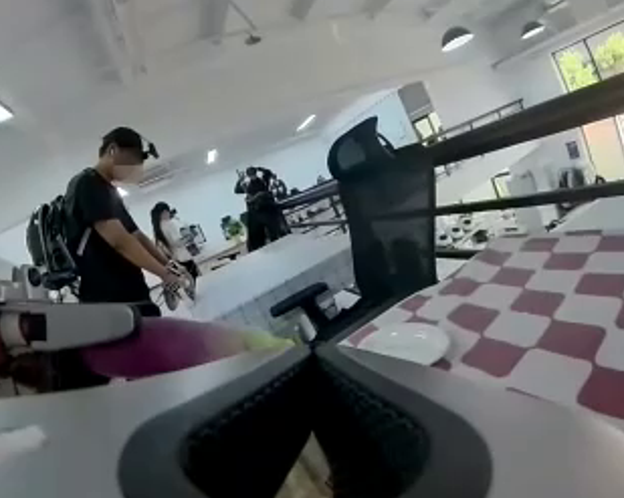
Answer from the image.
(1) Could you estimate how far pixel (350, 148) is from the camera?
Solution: From the viewpoint of this photo, pixel (350, 148) is 3.3 feet away.
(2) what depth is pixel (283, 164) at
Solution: Pixel (283, 164) appears at a camera distance of 16.7 feet.
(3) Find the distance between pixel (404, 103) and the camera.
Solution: The estimated depth of pixel (404, 103) from the camera is 16.7 feet.
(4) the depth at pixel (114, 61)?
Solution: The range from the camera to pixel (114, 61) is 9.5 feet.
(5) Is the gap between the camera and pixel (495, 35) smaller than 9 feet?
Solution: no
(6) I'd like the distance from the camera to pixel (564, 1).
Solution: The camera sees pixel (564, 1) at a depth of 10.7 feet.
